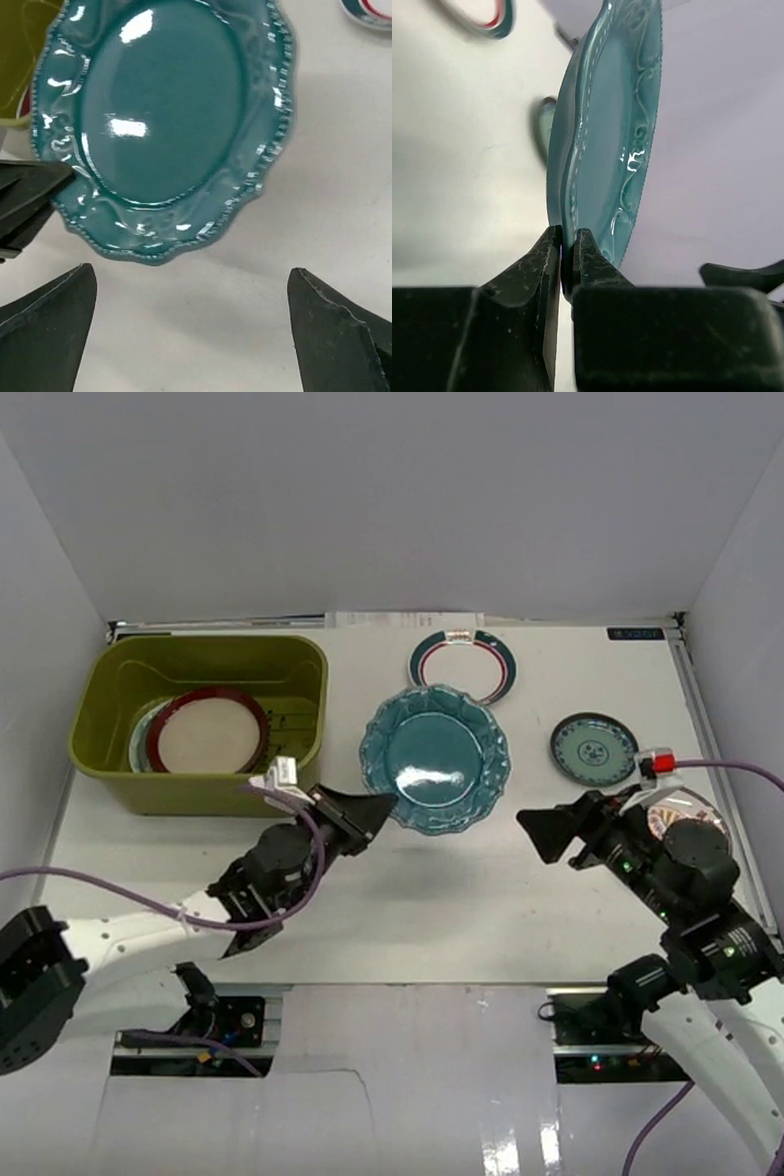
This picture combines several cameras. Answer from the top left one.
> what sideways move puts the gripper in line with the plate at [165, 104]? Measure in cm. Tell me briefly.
Should be 2.2 cm left.
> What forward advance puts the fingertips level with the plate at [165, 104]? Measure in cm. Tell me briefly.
Around 14.5 cm to go.
